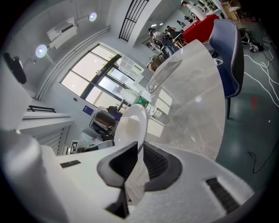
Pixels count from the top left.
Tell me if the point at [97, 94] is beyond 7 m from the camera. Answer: No
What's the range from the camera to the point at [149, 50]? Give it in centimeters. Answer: About 426.9 cm
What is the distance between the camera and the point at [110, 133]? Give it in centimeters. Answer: About 264.3 cm
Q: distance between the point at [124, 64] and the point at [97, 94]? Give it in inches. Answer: About 81.1 in
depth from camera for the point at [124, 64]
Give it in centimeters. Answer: About 287.6 cm
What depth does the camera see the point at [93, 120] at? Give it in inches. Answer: About 94.6 in
